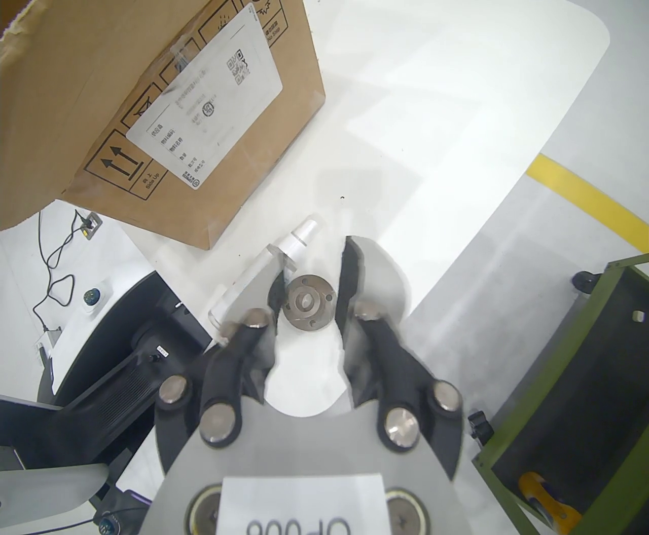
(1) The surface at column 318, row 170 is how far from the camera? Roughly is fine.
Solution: 28 cm.
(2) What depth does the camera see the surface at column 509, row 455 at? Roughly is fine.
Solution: 56 cm.
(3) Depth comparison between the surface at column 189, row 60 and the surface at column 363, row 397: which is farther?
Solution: The surface at column 189, row 60.
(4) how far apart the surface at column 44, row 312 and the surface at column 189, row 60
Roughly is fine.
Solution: 162 cm.
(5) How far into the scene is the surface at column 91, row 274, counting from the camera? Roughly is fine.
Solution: 110 cm.
